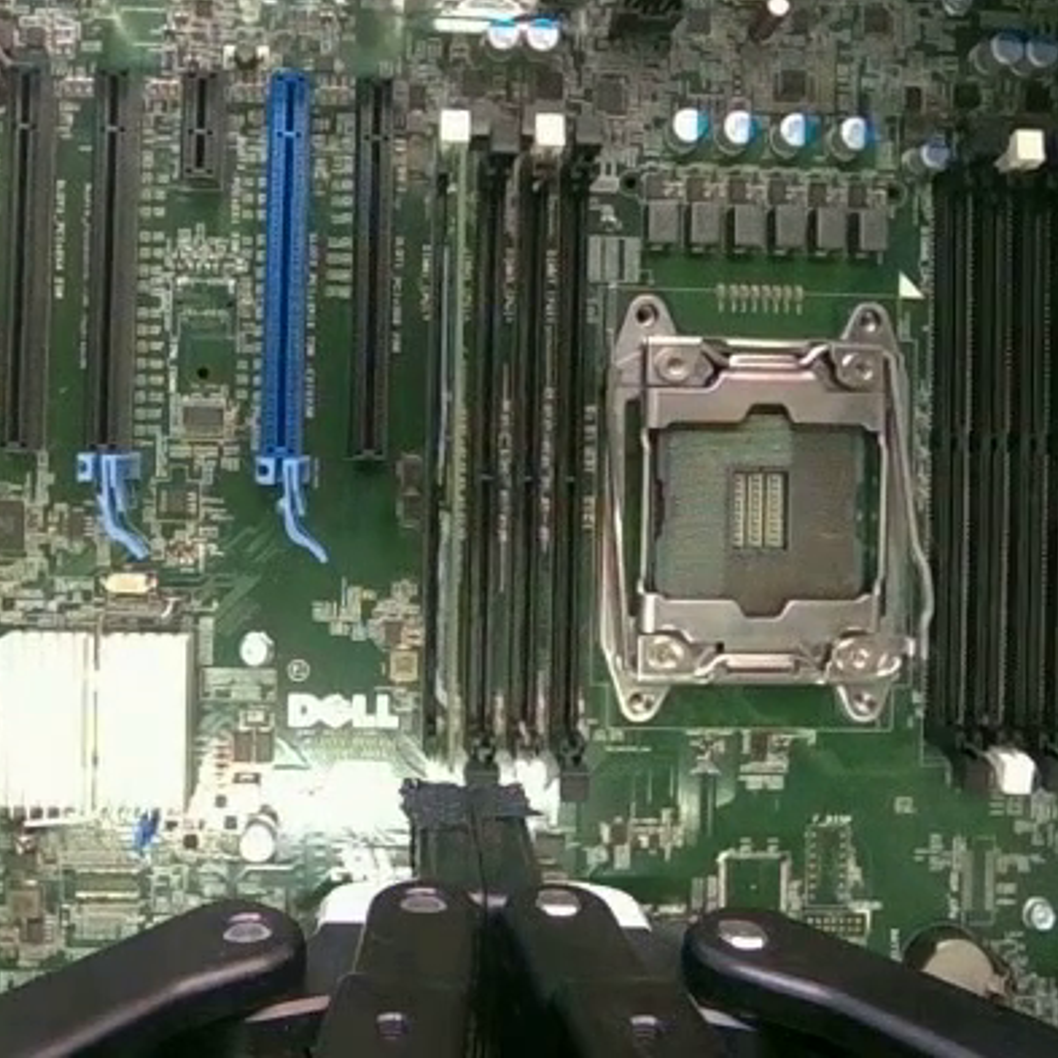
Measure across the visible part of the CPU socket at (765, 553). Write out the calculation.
Actual span ≈ 8.3 cm
Edge pixels: (765, 343), (765, 685)
Span in pixels = 685 - 343 = 342 px
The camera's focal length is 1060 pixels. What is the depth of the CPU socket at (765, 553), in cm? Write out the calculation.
Depth = focal length · actual span / span in pixels = 1060 · 8.3 / 342 = 25.7 cm
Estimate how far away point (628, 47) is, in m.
0.262
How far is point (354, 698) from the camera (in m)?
0.256
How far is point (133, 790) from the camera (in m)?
0.245
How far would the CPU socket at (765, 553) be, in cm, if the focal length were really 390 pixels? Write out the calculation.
Depth = focal length · actual span / span in pixels = 390 · 8.3 / 342 = 9.5 cm
